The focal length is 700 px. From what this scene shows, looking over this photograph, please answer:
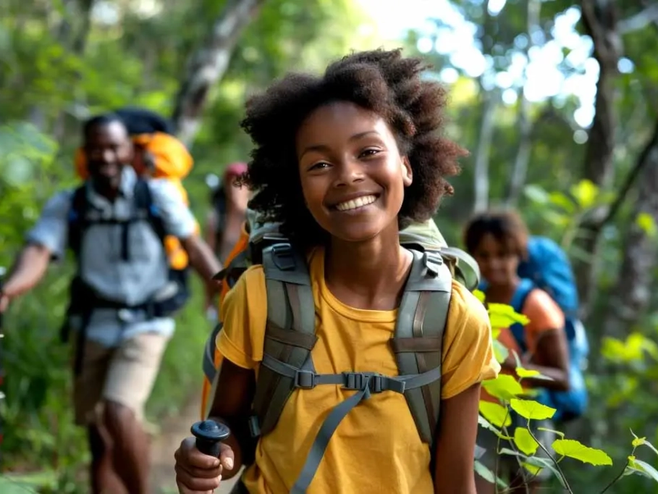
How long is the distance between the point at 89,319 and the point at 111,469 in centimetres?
89

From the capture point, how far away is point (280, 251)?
208 cm

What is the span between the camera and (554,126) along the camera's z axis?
387 inches

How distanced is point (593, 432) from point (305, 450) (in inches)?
205

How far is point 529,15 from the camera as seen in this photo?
255 inches

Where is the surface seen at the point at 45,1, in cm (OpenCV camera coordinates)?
(-342, -296, 834)

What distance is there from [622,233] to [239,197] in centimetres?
528

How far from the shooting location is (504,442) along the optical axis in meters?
3.03

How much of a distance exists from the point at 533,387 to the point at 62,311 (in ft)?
13.2

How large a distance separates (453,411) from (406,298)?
0.34 metres

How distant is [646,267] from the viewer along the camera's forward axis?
22.9 feet

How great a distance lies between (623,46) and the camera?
23.1 feet

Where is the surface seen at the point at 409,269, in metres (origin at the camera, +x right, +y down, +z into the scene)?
(0.24, 0.07, 2.11)

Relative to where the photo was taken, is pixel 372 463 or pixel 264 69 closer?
pixel 372 463

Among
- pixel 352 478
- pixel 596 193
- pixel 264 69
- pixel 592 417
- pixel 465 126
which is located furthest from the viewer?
pixel 264 69

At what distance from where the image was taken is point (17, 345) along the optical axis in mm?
5073

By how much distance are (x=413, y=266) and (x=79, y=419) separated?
3.05m

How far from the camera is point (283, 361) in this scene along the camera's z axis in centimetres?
193

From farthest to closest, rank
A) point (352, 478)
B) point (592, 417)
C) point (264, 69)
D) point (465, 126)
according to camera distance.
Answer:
point (264, 69) → point (465, 126) → point (592, 417) → point (352, 478)

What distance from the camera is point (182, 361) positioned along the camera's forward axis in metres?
7.49

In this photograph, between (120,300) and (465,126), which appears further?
(465,126)

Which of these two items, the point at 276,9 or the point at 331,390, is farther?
the point at 276,9

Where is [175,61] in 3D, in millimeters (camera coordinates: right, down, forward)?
(-2939, -3542, 13310)
